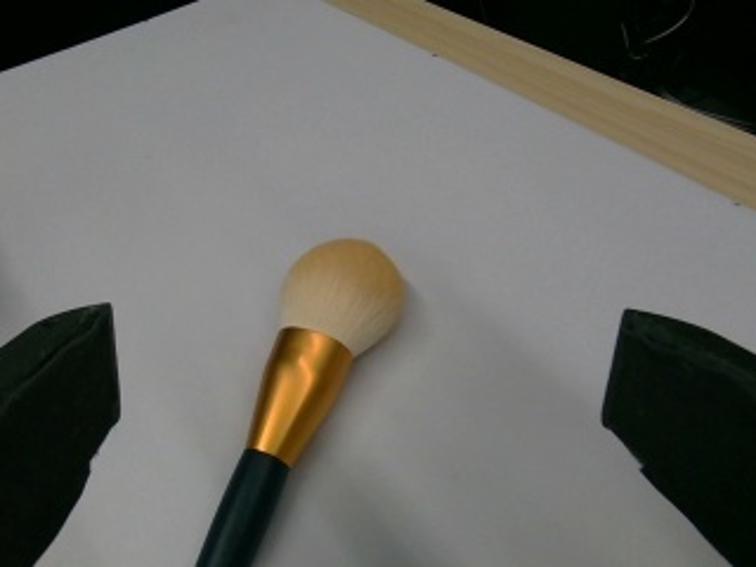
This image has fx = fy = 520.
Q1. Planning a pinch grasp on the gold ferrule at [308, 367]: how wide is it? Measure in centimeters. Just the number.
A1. 2.4

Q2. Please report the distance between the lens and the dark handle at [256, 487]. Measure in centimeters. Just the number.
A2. 16.1

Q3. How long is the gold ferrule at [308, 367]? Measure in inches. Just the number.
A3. 1.8

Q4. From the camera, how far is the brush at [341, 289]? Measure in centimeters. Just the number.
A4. 19.1

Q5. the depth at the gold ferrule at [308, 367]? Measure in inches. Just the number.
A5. 7.1

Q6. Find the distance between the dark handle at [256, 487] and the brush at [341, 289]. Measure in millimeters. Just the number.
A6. 74

